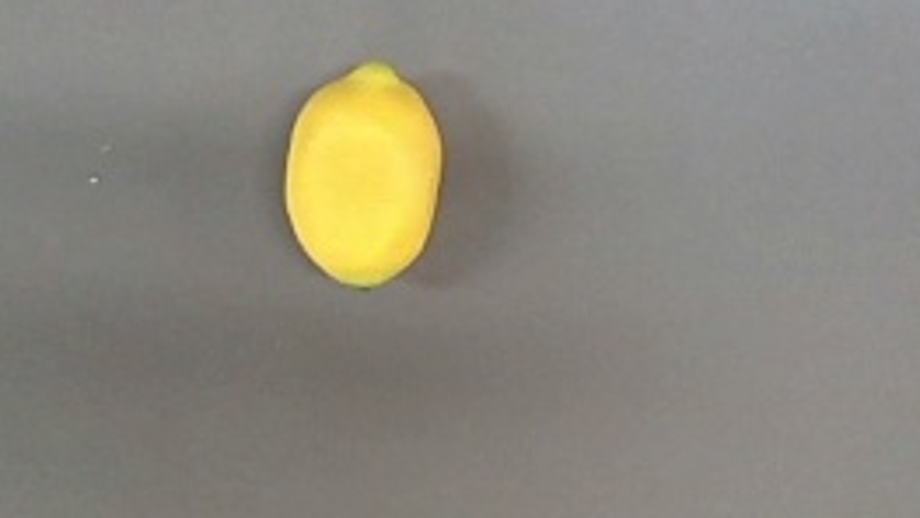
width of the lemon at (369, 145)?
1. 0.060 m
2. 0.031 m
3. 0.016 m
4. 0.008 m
1
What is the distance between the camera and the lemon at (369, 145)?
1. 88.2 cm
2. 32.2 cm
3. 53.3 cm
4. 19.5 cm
3
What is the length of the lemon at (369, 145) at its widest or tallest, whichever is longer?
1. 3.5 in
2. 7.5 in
1
